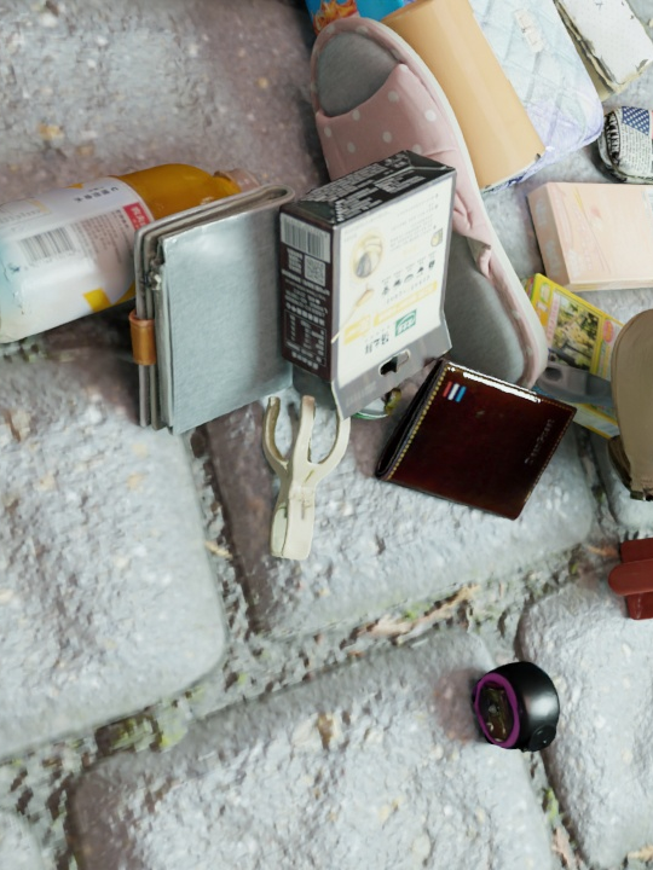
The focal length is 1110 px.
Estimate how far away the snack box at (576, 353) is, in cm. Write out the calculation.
Edges: (536, 274), (612, 437)
Real size ≈ 14.1 cm
Size in pixels = sqrt((612 - 536)^2 + (437 - 274)^2) = 180 px
Depth = focal length * real size / size in pixels = 1110 * 14.1 / 180 = 87.0 cm
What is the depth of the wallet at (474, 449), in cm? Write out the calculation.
Edges: (402, 414), (547, 468)
Real size ≈ 10.5 cm
Size in pixels = sqrt((547 - 402)^2 + (468 - 414)^2) = 155 px
Depth = focal length * real size / size in pixels = 1110 * 10.5 / 155 = 75.2 cm
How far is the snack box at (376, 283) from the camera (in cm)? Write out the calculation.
Edges: (364, 166), (359, 411)
Real size ≈ 14.7 cm
Size in pixels = sqrt((364 - 359)^2 + (411 - 166)^2) = 245 px
Depth = focal length * real size / size in pixels = 1110 * 14.7 / 245 = 66.6 cm
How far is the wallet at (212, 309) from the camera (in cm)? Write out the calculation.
Edges: (213, 201), (212, 420)
Real size ≈ 12.5 cm
Size in pixels = sqrt((213 - 212)^2 + (420 - 201)^2) = 219 px
Depth = focal length * real size / size in pixels = 1110 * 12.5 / 219 = 63.4 cm
